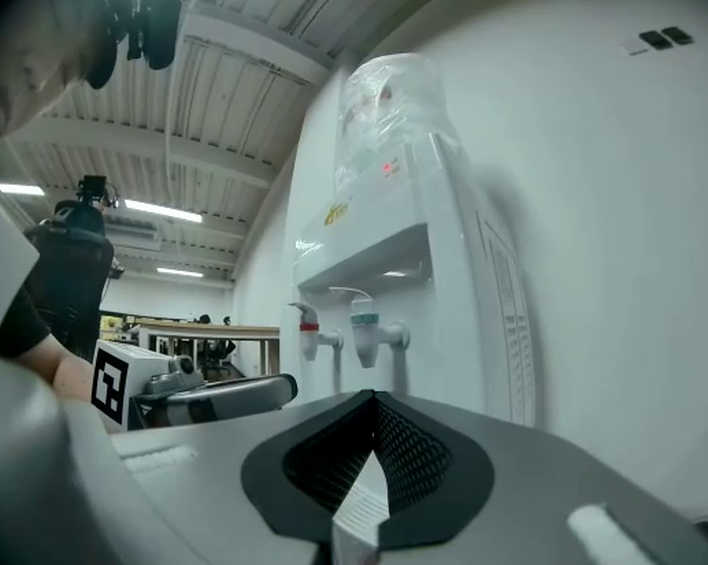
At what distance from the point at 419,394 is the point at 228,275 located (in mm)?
5955

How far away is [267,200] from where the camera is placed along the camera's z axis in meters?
2.646

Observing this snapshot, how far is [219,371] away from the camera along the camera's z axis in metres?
3.636

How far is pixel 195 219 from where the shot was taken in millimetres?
2662

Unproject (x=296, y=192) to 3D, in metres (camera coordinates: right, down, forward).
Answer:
(-0.332, -0.512, 1.130)

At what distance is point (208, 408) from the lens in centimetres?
12.6

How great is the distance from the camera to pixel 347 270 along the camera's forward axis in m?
0.254

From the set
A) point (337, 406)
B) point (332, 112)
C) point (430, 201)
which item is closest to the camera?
point (337, 406)

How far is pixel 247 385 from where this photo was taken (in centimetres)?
14.5

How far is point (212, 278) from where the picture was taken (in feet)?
15.878

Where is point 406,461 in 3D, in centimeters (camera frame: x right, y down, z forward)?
(2.0, 7.4, 6.6)

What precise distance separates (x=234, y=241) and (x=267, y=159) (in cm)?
248.4

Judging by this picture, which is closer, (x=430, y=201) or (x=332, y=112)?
(x=430, y=201)

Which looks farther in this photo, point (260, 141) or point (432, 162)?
point (260, 141)

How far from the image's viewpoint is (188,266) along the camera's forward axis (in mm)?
4535

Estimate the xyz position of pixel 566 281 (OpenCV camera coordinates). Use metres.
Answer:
(0.472, -0.011, 0.326)

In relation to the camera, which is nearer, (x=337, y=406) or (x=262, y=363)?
(x=337, y=406)

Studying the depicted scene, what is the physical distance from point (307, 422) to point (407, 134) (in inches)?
14.30

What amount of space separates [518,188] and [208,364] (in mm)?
4725

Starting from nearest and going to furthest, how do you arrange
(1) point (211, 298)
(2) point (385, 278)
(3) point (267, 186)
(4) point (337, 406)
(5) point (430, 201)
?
1. (4) point (337, 406)
2. (5) point (430, 201)
3. (2) point (385, 278)
4. (3) point (267, 186)
5. (1) point (211, 298)

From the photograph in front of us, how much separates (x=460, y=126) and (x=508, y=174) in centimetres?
29.5

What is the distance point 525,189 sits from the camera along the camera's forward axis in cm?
41.8

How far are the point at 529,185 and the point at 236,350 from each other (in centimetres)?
516.5
